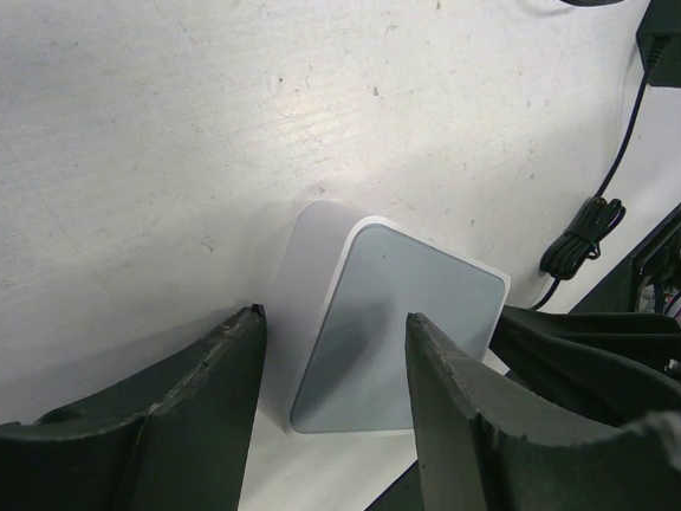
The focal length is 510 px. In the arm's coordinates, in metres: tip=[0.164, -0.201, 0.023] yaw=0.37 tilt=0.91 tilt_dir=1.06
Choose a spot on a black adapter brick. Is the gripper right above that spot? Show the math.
Black adapter brick: pixel (678, 13)
Spot straight below the gripper: (331, 320)
Error right in the picture ≈ 0.253 m
Error up in the picture ≈ 0.099 m
Picture right, in the arm's axes = (cos(yaw), sin(yaw)) = (cos(0.37), sin(0.37)) = (0.932, 0.362)
Picture up, in the arm's axes = (-sin(yaw), cos(yaw)) = (-0.362, 0.932)
Move = error right * picture right + error up * picture up = 0.253 * (0.932, 0.362) + 0.099 * (-0.362, 0.932) = (0.200, 0.184) m
Target = tip + move = (0.164, -0.201) + (0.200, 0.184) = (0.364, -0.017) m
Length of the move = sqrt(0.200^2 + 0.184^2) = 0.272 m
Lined up (within 0.02 m)? 0.272 >= 0.02, so no
